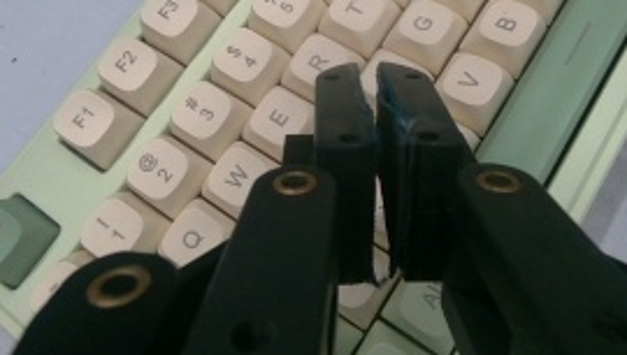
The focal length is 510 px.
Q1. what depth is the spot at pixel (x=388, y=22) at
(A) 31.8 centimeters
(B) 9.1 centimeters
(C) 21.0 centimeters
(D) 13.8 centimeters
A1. (D) 13.8 centimeters

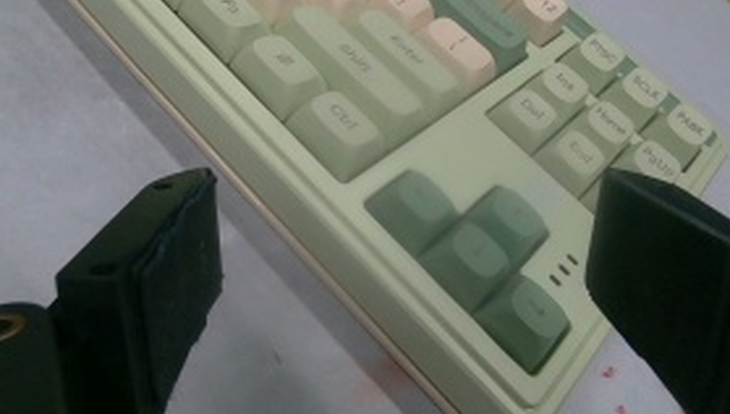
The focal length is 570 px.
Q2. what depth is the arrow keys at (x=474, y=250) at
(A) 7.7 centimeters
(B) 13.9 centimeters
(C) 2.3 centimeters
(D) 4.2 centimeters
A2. (B) 13.9 centimeters

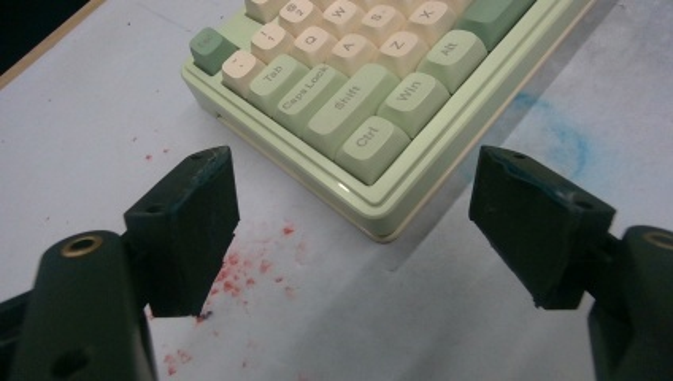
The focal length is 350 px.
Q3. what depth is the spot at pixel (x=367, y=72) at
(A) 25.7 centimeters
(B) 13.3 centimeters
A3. (B) 13.3 centimeters

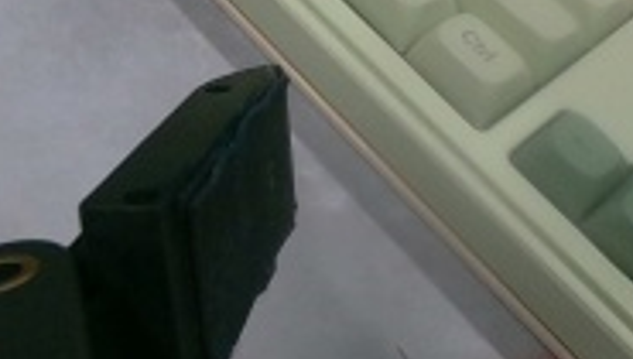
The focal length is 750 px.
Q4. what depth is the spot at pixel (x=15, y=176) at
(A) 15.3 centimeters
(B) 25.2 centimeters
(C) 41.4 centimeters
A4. (A) 15.3 centimeters

